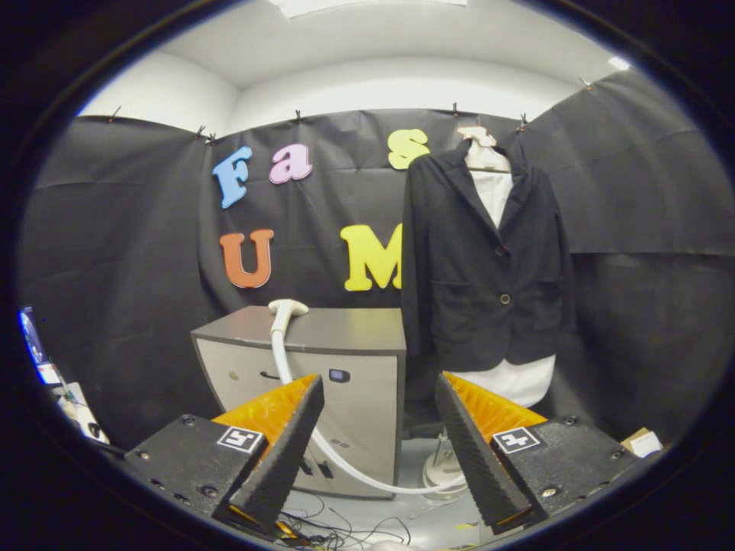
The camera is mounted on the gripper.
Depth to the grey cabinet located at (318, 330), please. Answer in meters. 0.563
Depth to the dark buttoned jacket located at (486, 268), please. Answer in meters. 0.520
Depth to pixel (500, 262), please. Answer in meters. 0.517
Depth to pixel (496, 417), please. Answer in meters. 0.084
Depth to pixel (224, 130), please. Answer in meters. 1.010
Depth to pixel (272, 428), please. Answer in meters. 0.081
